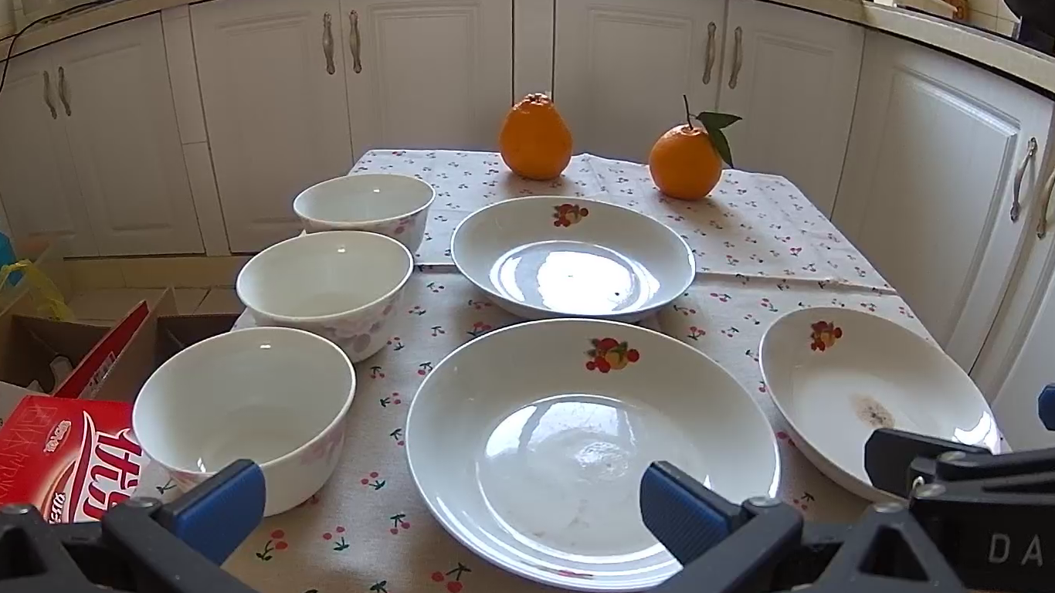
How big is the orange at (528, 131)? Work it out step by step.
Physical span ≈ 8.8 cm
Edge pixels: (512, 106), (556, 176)
Span in pixels = √((556 - 512)² + (176 - 106)²) = 83 px
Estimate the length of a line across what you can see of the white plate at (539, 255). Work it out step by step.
Physical span ≈ 17.8 cm
Edge pixels: (451, 253), (694, 263)
Span in pixels = √((694 - 451)² + (263 - 253)²) = 243 px
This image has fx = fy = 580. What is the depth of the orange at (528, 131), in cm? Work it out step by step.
Distance = focal length · physical span / span in pixels = 580 · 8.8 / 83 = 61.5 cm
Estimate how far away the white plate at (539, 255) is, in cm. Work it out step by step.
Distance = focal length · physical span / span in pixels = 580 · 17.8 / 243 = 42.5 cm
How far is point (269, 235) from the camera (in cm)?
141.6
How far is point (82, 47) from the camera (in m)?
1.120
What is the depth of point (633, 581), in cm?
19.5
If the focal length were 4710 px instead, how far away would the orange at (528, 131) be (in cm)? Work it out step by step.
Distance = focal length · physical span / span in pixels = 4710 · 8.8 / 83 = 499.4 cm
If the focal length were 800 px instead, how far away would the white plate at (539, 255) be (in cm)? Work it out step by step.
Distance = focal length · physical span / span in pixels = 800 · 17.8 / 243 = 58.6 cm
